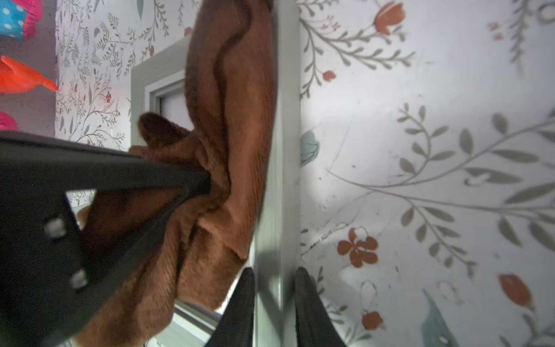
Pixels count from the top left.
<question>How far is the fingertip position from the cloth at pixel column 189, row 271? Answer in a sentence.</question>
<answer>The distance separating the cloth at pixel column 189, row 271 from the fingertips is 44 millimeters.</answer>
